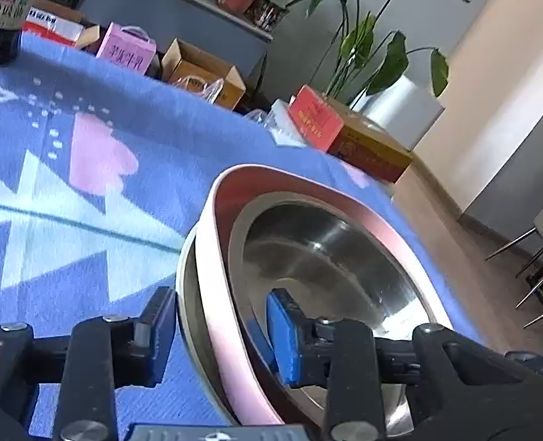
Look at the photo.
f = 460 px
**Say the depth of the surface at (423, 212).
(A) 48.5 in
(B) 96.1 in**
B

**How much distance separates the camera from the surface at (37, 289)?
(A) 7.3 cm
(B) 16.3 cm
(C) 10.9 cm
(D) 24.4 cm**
B

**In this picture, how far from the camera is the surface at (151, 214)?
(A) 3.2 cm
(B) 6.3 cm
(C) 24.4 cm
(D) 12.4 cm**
C

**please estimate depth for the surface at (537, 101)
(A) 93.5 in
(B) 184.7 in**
A

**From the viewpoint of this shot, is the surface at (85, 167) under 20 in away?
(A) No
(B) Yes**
B

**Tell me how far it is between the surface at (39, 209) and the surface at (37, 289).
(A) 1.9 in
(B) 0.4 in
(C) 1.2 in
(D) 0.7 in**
A

